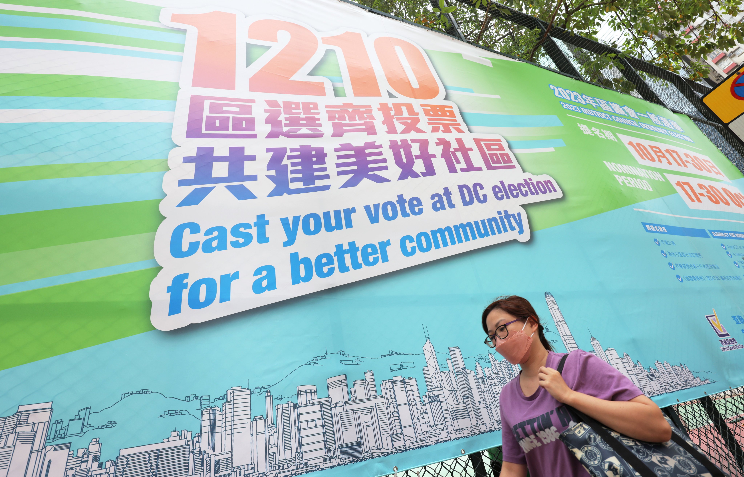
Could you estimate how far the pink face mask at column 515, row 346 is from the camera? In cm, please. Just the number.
128.3
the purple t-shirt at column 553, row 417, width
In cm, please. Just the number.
41.2
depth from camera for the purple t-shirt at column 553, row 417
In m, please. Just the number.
1.135
